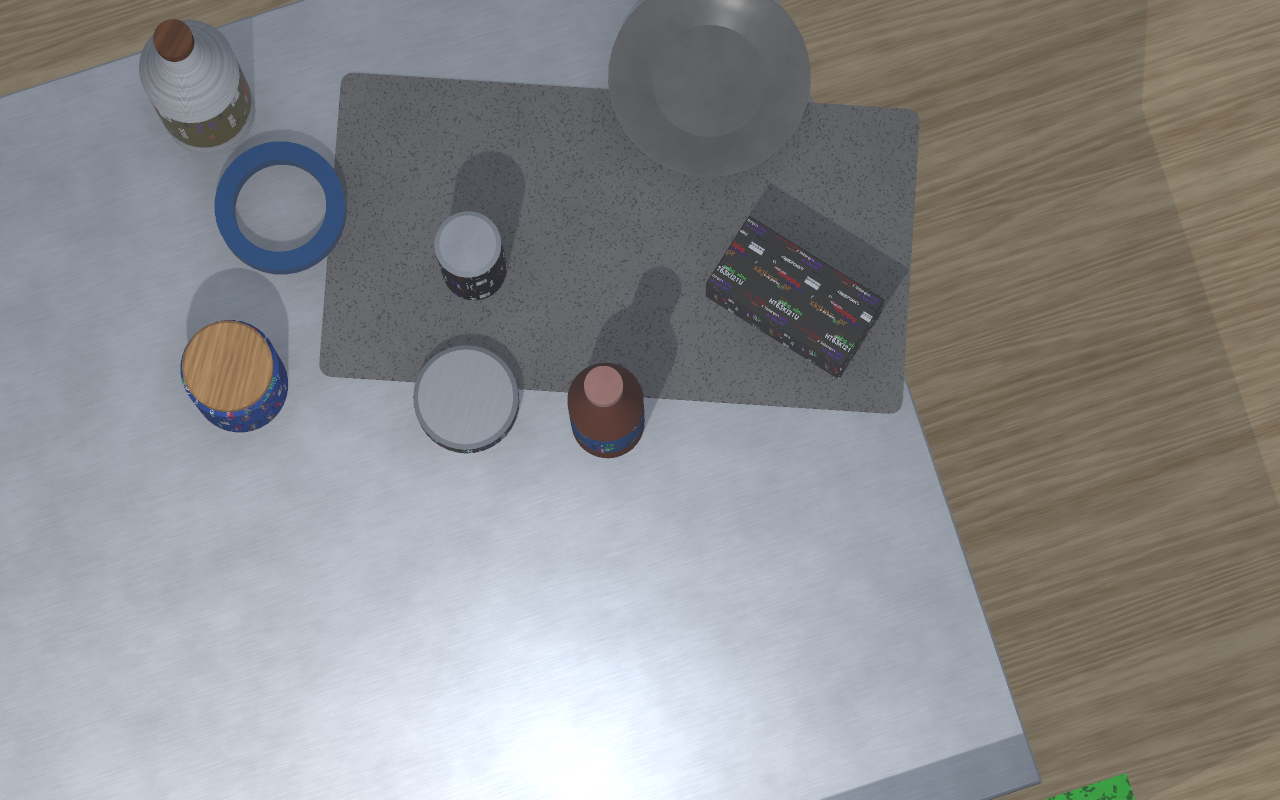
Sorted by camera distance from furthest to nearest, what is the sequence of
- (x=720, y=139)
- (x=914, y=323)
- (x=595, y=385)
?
(x=914, y=323)
(x=720, y=139)
(x=595, y=385)

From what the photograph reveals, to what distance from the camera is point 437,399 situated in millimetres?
4120

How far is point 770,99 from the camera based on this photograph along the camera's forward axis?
4177 millimetres

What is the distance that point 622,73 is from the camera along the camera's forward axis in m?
4.171

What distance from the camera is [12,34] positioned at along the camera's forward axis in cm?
511.6

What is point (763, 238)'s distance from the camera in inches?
161.16

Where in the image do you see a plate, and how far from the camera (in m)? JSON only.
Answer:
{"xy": [709, 82], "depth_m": 4.182}

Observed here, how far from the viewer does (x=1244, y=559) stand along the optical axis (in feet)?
16.531

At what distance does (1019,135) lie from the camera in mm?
5094

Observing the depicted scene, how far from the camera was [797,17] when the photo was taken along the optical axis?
5111 mm

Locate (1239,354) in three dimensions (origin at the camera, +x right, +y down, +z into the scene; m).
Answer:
(0.595, -0.045, 5.064)

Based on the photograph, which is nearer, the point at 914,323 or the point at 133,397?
the point at 133,397

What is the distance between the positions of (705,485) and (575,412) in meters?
0.188

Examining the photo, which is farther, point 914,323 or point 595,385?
point 914,323

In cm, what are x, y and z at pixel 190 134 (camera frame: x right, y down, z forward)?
(-36.0, -21.3, 408.8)

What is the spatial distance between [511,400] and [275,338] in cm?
20.5

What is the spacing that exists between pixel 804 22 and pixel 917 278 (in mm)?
282

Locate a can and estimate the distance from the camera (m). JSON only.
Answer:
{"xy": [470, 255], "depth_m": 4.034}

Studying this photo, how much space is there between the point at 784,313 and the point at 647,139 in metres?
0.196
